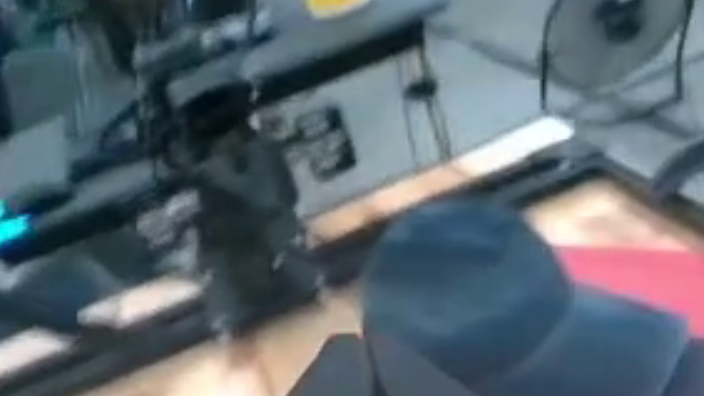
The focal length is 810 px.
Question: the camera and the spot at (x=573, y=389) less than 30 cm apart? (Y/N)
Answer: N

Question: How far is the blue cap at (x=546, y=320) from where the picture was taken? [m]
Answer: 0.533 m

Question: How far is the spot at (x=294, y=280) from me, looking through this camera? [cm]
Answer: 79.9 cm

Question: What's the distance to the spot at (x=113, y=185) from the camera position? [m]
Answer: 1.124 m

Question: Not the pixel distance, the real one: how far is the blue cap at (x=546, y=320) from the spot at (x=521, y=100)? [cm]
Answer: 283.3 cm

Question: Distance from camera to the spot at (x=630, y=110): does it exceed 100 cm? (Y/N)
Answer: Y

